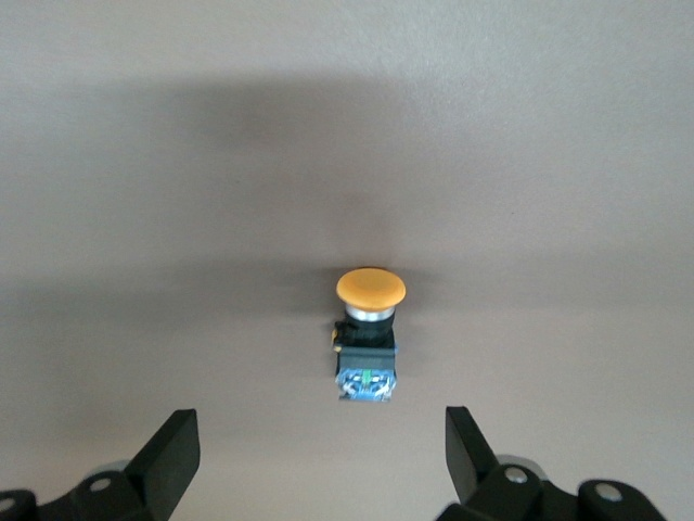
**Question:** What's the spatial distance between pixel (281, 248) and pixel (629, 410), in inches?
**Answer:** 10.8 inches

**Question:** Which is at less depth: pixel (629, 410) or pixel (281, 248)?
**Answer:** Pixel (281, 248)

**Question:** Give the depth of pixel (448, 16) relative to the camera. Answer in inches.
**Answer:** 8.0 inches

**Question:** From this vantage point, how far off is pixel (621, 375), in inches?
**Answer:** 11.4 inches

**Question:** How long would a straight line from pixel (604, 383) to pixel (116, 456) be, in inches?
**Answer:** 14.5 inches

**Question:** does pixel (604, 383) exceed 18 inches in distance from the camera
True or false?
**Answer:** False

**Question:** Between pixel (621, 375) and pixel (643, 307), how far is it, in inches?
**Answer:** 2.1 inches

